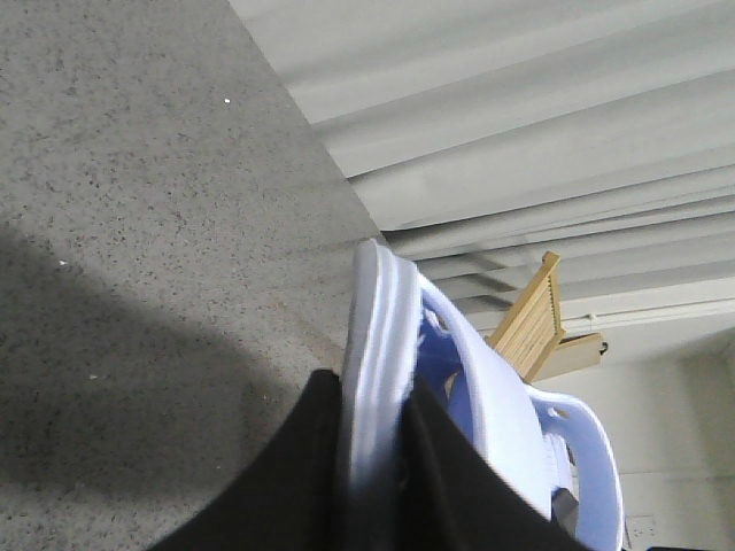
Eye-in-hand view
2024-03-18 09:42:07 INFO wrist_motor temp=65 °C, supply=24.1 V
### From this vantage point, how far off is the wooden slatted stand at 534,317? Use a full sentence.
The wooden slatted stand at 534,317 lies at roughly 103.7 cm from the camera.

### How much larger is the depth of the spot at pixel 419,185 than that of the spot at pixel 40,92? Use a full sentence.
The spot at pixel 419,185 is more remote from the camera than the spot at pixel 40,92 by 53.8 cm.

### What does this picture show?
It shows a tilted view of a speckled grey surface with pale, curved blue-white objects close to the camera, a wooden item behind them and pale folds in the background.

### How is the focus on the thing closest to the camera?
Blurry and out of focus

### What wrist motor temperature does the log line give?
The log gives a wrist motor temperature of 65 °C.

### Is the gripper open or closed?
Can't tell from this view

